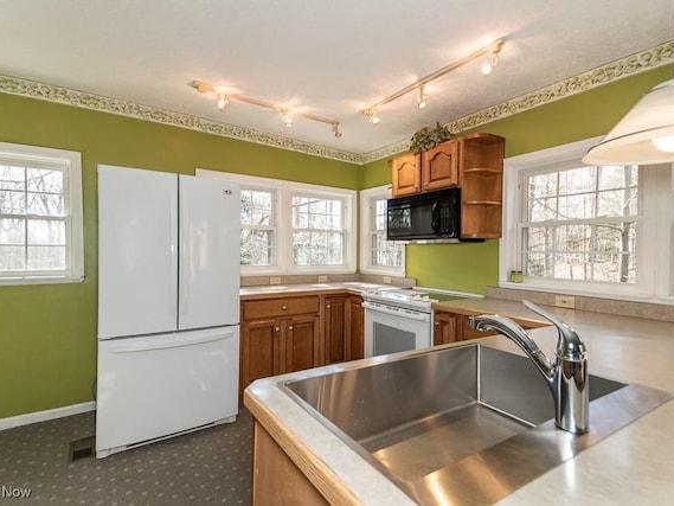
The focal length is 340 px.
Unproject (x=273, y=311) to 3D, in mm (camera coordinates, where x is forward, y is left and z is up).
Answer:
(3037, 561, -510)

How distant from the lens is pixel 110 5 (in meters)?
1.74

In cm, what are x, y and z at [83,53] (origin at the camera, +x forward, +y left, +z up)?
(218, 158, 124)

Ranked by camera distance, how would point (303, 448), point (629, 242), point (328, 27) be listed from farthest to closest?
point (629, 242)
point (328, 27)
point (303, 448)

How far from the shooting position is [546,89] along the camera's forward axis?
2480 millimetres

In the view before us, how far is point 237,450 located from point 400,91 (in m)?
2.74

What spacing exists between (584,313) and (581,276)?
0.36 meters

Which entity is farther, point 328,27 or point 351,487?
point 328,27

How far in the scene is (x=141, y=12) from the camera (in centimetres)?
178

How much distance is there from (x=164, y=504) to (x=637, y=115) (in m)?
2.52

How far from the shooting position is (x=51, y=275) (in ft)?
8.79

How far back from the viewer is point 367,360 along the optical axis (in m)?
1.16

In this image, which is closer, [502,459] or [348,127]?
[502,459]

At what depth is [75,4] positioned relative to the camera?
1735 mm

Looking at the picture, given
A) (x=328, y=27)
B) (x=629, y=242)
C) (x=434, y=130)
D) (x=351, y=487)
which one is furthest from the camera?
(x=434, y=130)

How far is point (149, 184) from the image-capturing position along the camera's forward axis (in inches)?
89.3

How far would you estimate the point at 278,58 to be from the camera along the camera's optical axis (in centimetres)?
217

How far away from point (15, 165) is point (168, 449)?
2370 mm

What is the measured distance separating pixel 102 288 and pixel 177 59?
4.95ft

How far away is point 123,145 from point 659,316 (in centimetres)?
399

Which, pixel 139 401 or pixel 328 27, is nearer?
pixel 328 27

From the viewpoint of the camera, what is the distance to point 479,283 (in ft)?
9.78

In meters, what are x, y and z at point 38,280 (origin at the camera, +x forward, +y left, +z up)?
(2.62, 2.23, -0.20)
